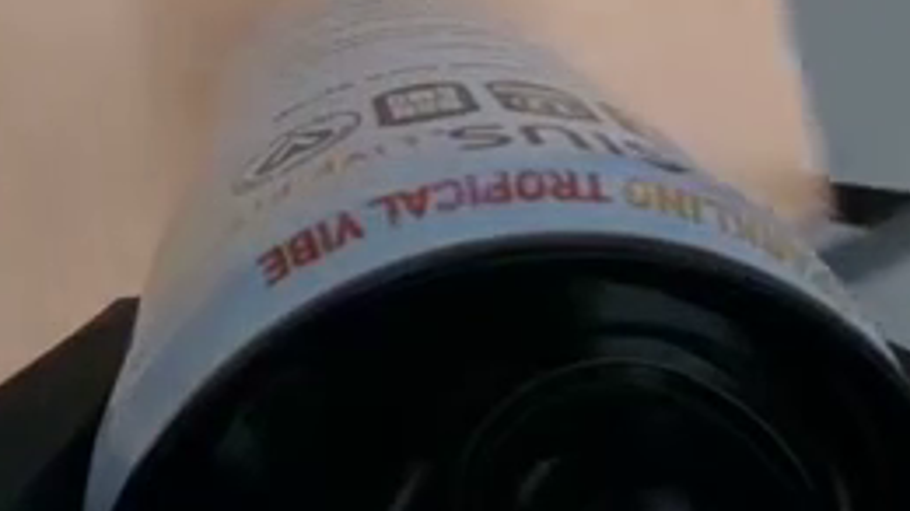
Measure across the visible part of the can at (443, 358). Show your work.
Physical span ≈ 5.0 cm
Opposite edges: (126, 361), (889, 356)
Span in pixels = √((889 − 126)² + (361 − 356)²) = 763 px
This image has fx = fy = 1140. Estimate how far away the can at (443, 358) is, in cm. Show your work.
Depth = focal length × physical span / span in pixels = 1140 × 5.0 / 763 = 7.5 cm
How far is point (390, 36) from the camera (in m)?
0.131
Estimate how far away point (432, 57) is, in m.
0.113
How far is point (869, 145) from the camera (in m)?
1.527
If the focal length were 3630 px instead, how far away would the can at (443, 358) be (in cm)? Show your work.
Depth = focal length × physical span / span in pixels = 3630 × 5.0 / 763 = 23.8 cm
